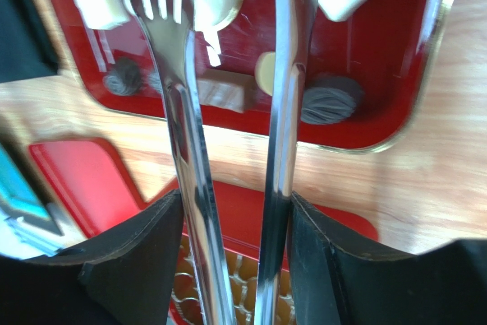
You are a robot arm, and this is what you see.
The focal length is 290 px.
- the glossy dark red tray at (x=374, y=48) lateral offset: right 7.0 centimeters
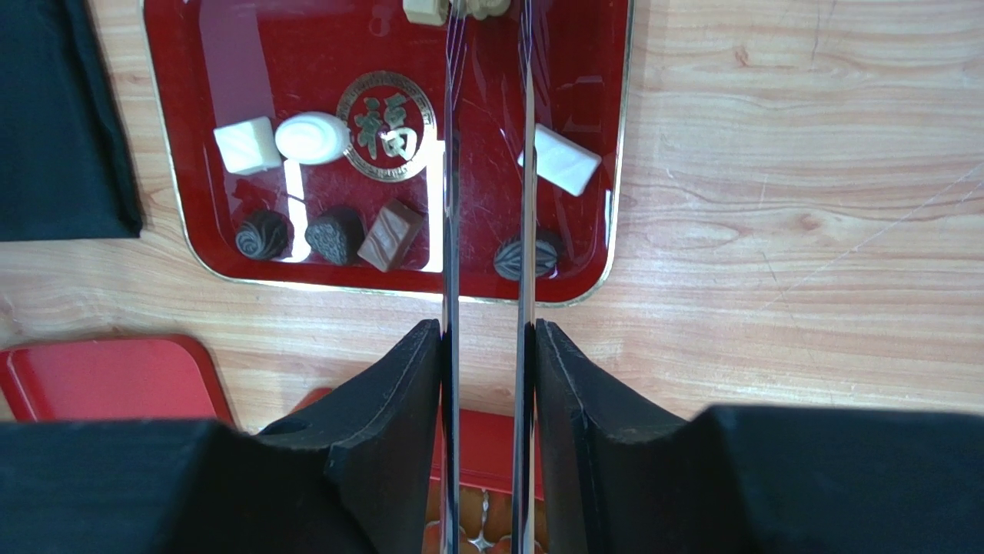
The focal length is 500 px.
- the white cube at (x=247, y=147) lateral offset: left 12.8 centimeters
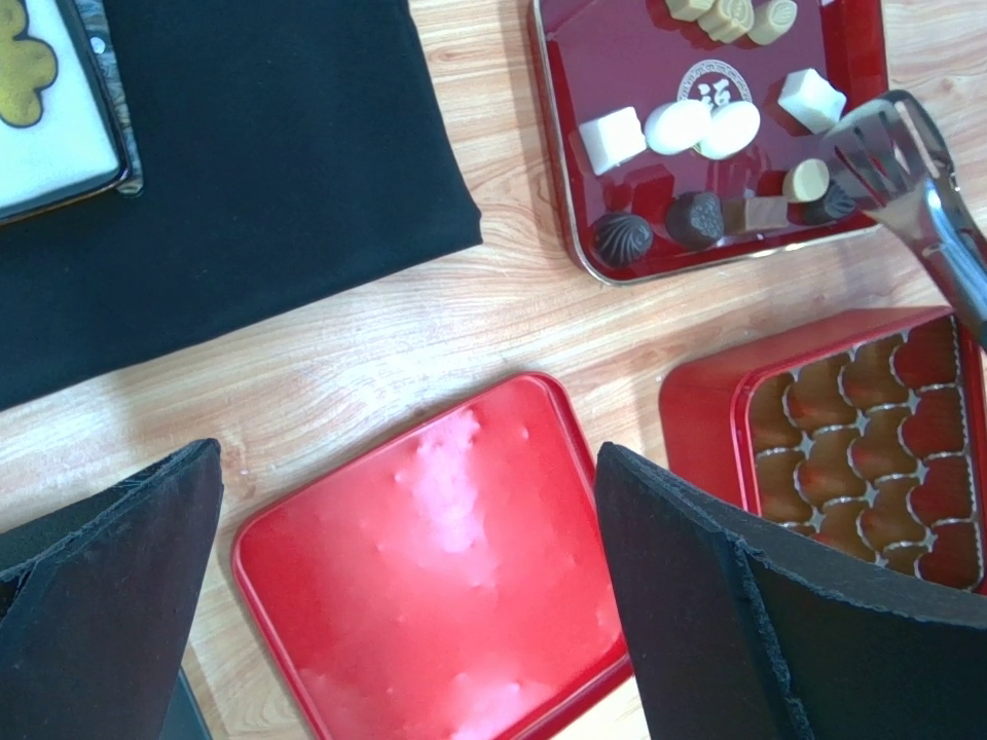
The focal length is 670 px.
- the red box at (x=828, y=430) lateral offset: right 23.4 centimeters
